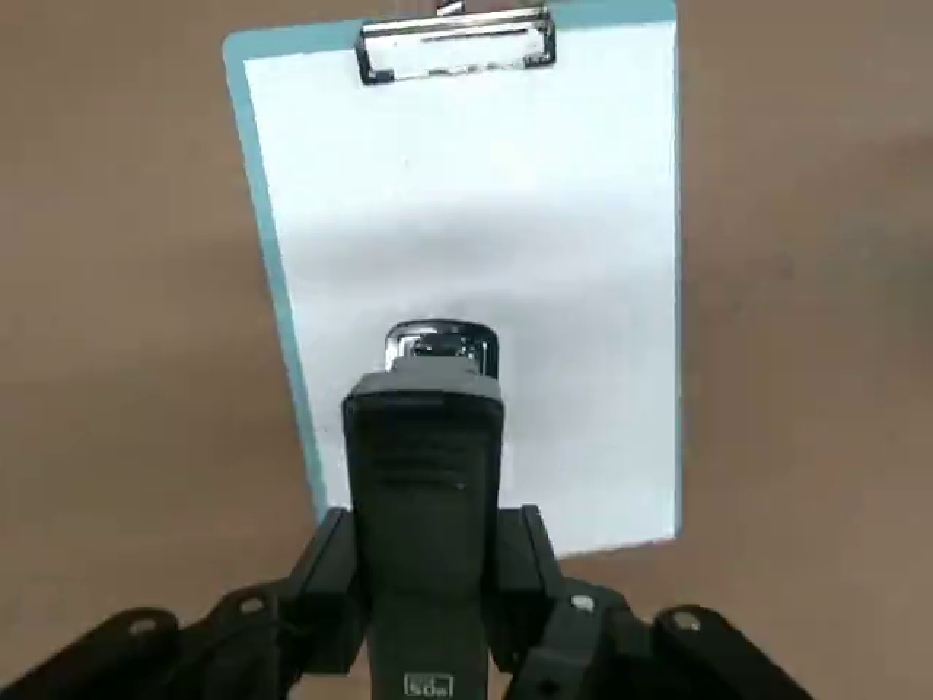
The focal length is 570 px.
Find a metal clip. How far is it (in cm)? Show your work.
Location: (455, 43)
Edge pixels: (355, 50), (554, 29)
Apparent size = √((554 − 355)² + (50 − 29)²) = 200 px
Actual size ≈ 9.6 cm
Depth = focal length × actual size / apparent size = 570 × 9.6 / 200 = 27.4 cm
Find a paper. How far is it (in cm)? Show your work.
Location: (598, 363)
Edge pixels: (274, 305), (680, 266)
Apparent size = √((680 − 274)² + (305 − 266)²) = 408 px
Actual size ≈ 22.1 cm
Depth = focal length × actual size / apparent size = 570 × 22.1 / 408 = 30.9 cm
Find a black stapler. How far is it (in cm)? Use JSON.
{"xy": [426, 483], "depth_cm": 11.3}
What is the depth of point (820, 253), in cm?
32.0
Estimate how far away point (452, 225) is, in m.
0.294
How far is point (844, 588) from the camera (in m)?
0.386
